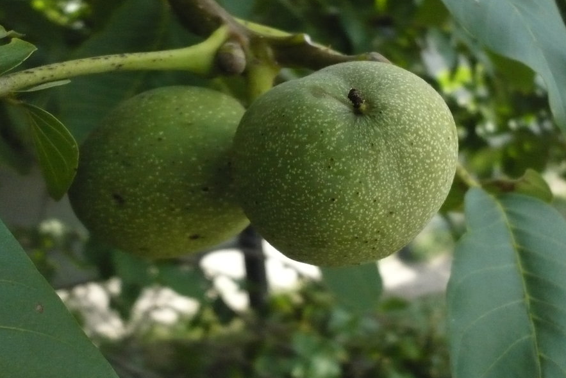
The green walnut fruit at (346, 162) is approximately 47 mm in width.
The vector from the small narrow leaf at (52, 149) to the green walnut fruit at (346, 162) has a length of 62 mm.
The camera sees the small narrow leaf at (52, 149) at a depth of 208 mm.
